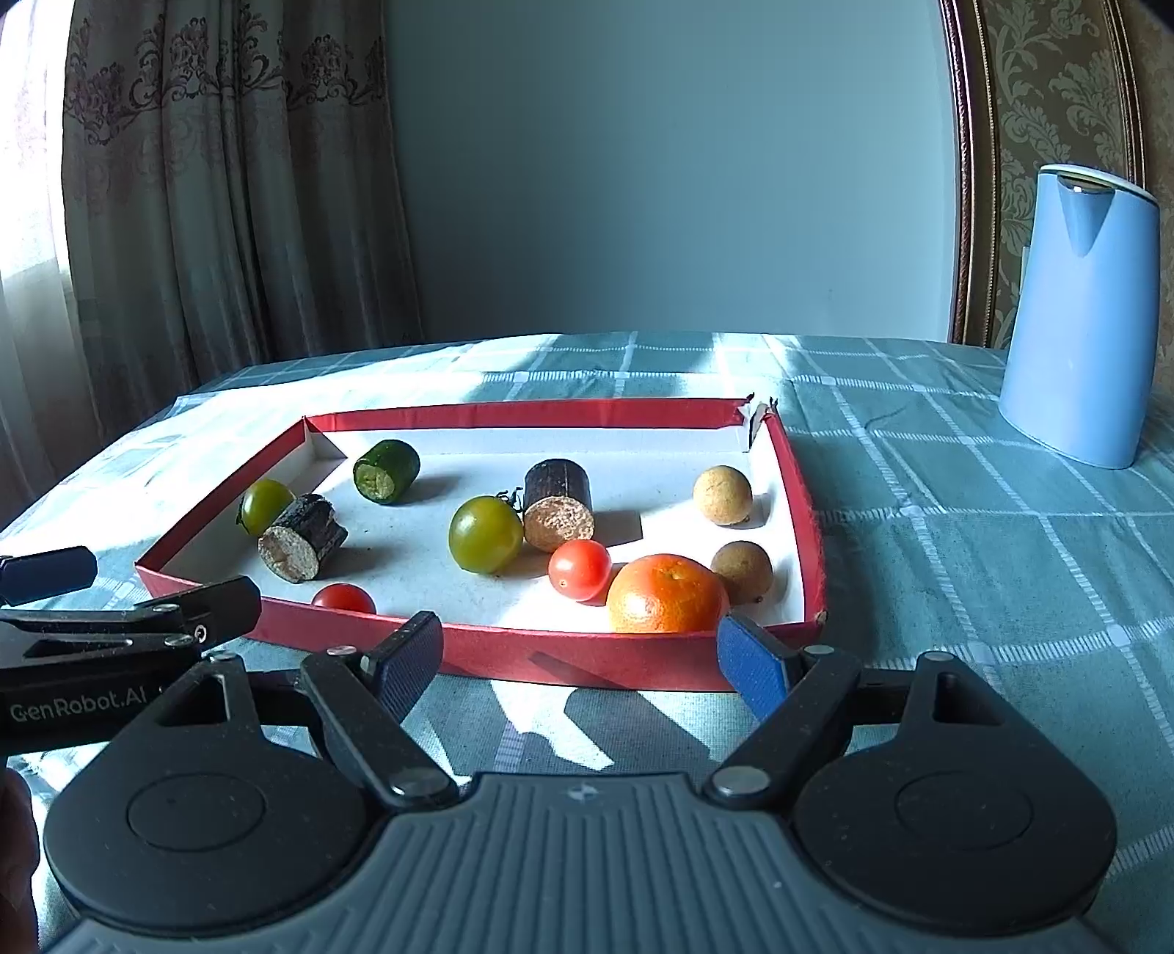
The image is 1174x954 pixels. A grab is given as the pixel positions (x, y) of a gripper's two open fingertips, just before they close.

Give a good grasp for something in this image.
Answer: [[251, 578], [367, 530]]

